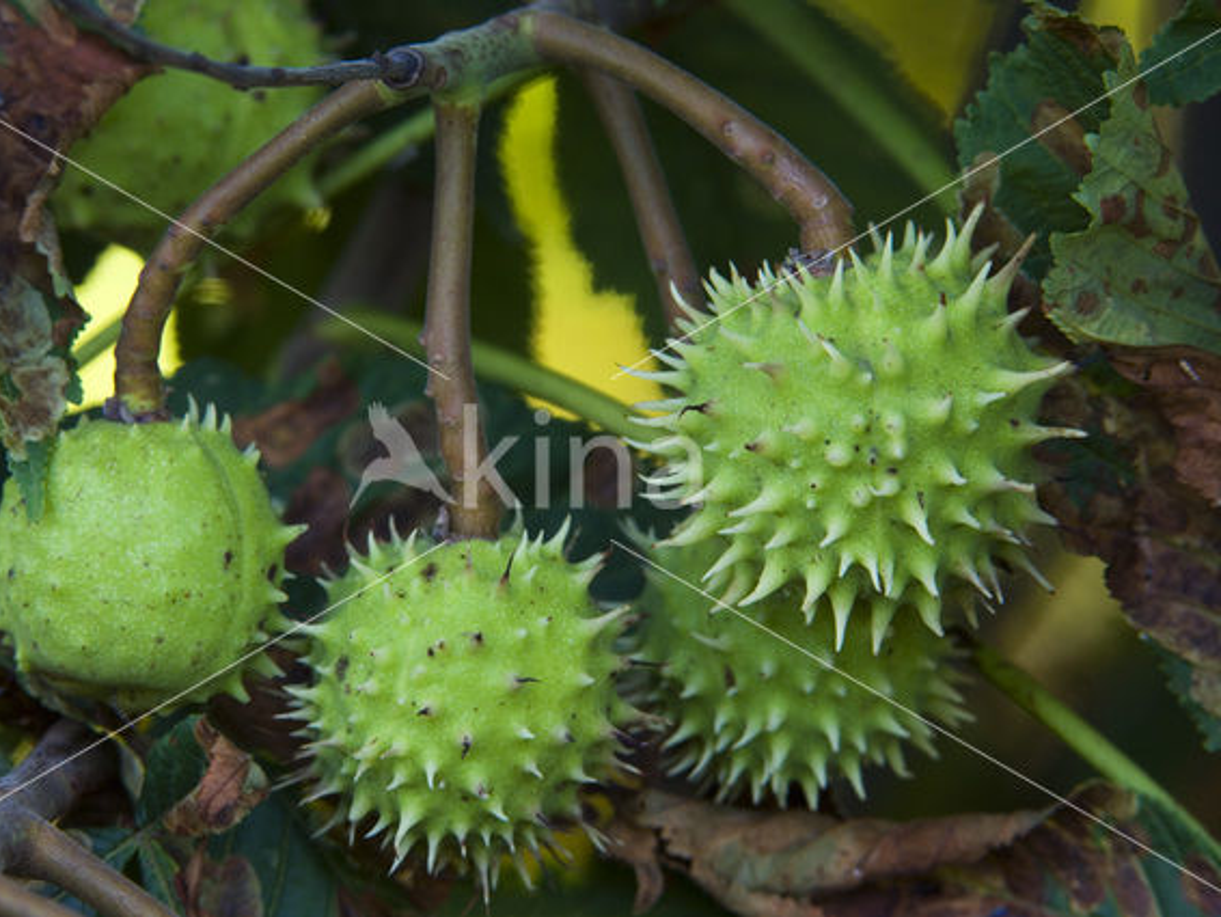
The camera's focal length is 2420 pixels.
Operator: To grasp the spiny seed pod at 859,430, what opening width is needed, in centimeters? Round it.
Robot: Around 6 centimetres across.
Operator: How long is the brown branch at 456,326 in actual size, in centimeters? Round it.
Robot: It measures roughly 6 centimetres.
